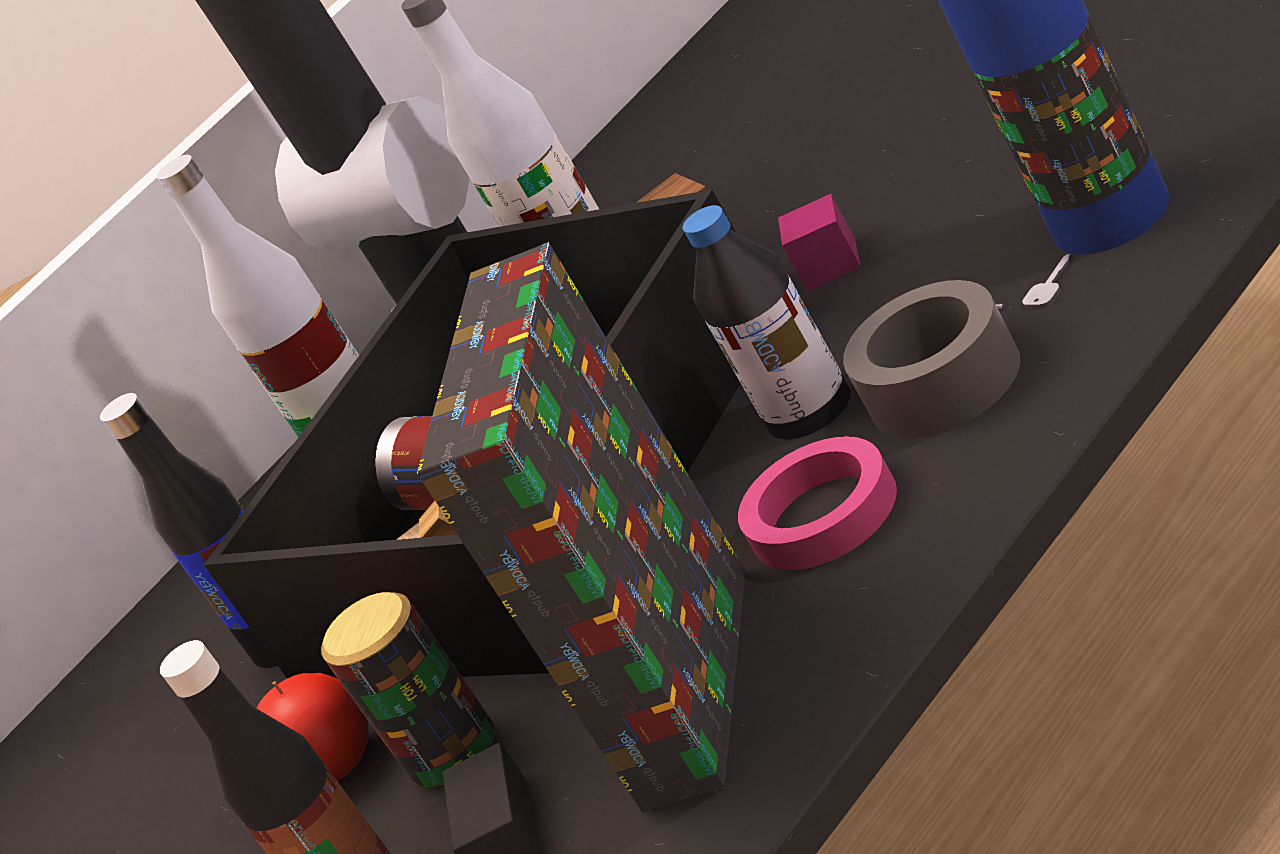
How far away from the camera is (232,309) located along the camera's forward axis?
2.041 m

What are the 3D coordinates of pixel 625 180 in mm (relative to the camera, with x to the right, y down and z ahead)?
(-13, -216, 2352)

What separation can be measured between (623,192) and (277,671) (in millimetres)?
582

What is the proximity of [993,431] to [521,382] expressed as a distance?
0.390 meters

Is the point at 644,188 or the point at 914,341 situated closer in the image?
the point at 914,341

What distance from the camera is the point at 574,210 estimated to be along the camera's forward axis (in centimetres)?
212.0

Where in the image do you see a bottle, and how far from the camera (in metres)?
(267,766), 1.588 metres

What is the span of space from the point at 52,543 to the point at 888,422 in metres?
0.706

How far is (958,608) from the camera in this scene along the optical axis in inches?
65.04

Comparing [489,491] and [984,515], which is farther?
[984,515]

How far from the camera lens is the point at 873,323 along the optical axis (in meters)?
1.867

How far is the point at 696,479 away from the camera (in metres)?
1.911

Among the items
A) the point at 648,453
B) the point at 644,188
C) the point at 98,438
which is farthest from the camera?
the point at 644,188

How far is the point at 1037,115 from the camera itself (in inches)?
72.26

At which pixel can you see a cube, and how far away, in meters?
[819, 242], 2.025 meters

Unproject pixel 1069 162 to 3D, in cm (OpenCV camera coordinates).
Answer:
(29.6, -18.3, 185.3)

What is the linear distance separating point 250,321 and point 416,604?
1.094ft

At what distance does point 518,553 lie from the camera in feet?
5.022

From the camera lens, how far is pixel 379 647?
1.699 m
